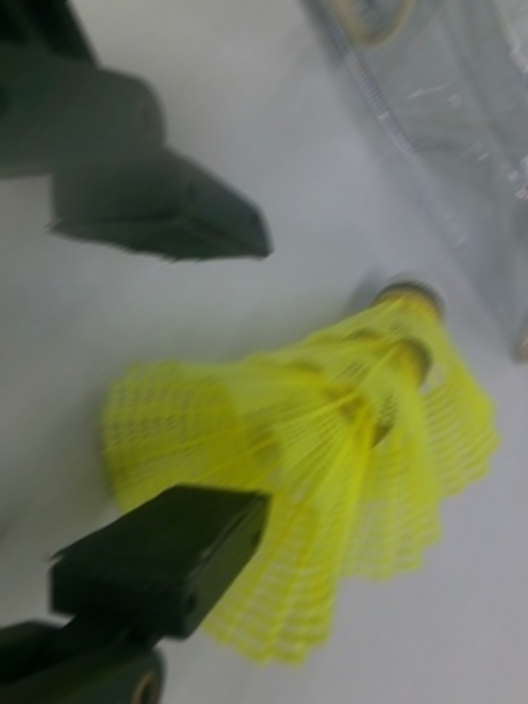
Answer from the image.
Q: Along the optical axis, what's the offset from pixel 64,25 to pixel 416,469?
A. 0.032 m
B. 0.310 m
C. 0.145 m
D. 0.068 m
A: D.
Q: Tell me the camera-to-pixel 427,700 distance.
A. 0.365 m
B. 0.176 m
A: B.
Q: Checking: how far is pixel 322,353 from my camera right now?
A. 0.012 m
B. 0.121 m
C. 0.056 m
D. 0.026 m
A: B.
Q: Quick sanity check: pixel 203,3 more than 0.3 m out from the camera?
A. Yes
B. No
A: B.
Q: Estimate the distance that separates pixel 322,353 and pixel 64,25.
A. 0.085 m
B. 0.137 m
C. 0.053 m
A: A.
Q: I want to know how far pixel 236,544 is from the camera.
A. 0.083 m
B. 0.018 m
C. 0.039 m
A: A.
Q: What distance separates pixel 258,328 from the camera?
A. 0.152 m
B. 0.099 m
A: A.
